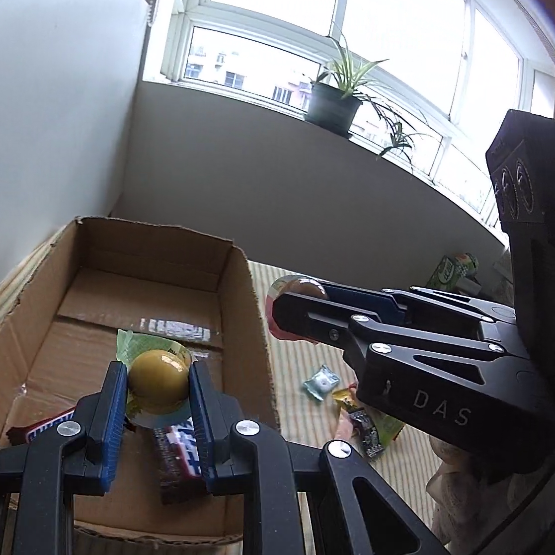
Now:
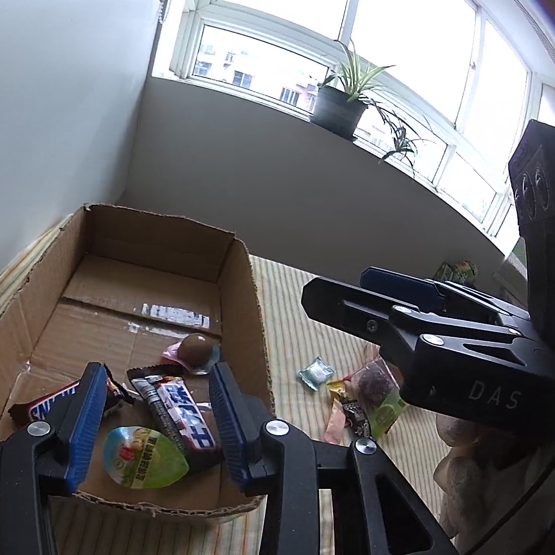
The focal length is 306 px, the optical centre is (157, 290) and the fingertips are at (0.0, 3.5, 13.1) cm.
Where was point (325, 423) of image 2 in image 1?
[332, 434]
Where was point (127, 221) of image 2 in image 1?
[122, 232]
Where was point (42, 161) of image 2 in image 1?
[31, 173]
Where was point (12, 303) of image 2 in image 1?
[3, 326]
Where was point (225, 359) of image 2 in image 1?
[225, 373]
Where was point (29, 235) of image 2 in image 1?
[21, 249]
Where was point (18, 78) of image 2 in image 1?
[1, 89]
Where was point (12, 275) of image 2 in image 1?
[4, 293]
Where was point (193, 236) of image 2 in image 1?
[189, 245]
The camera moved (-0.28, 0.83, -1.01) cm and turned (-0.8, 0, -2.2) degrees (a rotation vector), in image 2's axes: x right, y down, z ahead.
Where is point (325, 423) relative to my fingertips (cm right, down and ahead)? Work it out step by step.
In image 1: (332, 434)
Lens distortion: too large to triangulate
Depth by eye ≈ 21.8 cm
Right of the camera ≈ 14.6 cm
Down from the camera ≈ 11.5 cm
Offset = (right, down, depth) - fingertips = (14.6, 11.5, 21.8) - (0.0, 3.5, 13.1) = (14.6, 8.0, 8.7) cm
Between the fingers? no
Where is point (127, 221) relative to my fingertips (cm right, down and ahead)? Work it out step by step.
In image 1: (122, 232)
Lens distortion: small
Corrected for the turn = (122, 232) rotated by (0.8, 0, 2.2) degrees = (124, 226)
Parallax in y = 226 - 221 = 5 px, too small to triangulate
Depth by eye ≈ 30.2 cm
Right of the camera ≈ -3.0 cm
Down from the camera ≈ -7.0 cm
Offset = (right, down, depth) - fingertips = (-3.0, -7.0, 30.2) - (0.0, 3.5, 13.1) = (-3.0, -10.5, 17.1) cm
Between the fingers? no
